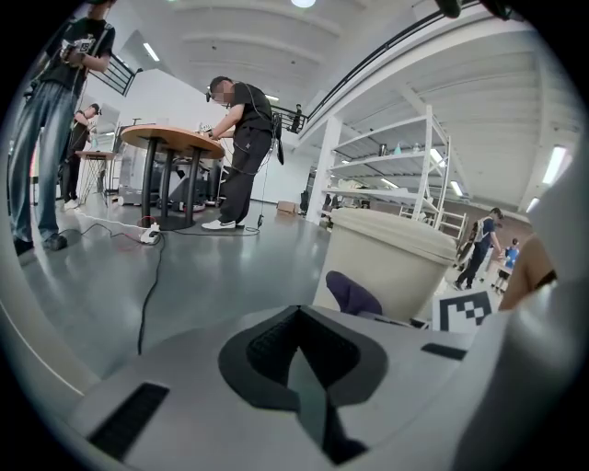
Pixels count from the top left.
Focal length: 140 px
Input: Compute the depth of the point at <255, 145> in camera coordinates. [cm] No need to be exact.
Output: It's 104 cm away.
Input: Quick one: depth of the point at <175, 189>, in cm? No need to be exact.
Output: That's 142 cm.
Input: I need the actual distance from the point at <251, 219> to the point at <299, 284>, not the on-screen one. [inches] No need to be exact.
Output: 60 in
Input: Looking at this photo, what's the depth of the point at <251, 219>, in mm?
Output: It's roughly 1963 mm from the lens.
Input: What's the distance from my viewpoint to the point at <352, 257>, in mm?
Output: Looks like 277 mm.
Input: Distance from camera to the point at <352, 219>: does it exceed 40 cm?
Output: no
